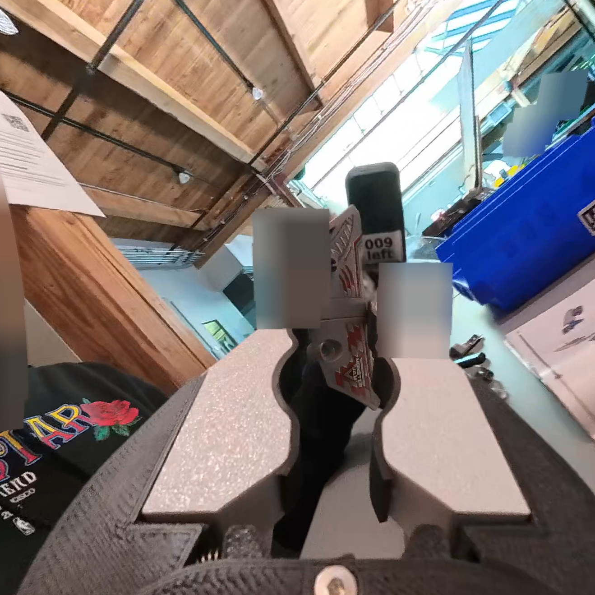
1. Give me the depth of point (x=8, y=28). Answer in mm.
roughly 2143 millimetres
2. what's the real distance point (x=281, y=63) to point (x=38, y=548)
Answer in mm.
roughly 4930 millimetres
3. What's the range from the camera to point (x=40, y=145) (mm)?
roughly 1099 millimetres
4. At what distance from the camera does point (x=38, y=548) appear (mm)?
roughly 247 millimetres
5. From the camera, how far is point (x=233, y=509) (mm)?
roughly 62 millimetres
